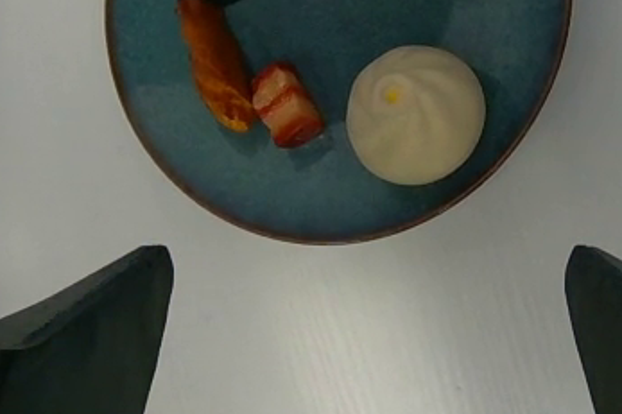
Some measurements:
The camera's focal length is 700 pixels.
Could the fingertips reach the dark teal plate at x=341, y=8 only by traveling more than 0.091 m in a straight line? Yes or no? Yes
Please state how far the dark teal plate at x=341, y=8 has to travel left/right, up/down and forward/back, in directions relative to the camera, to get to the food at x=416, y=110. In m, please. 0.03 m to the right, then 0.05 m down, then 0.05 m back
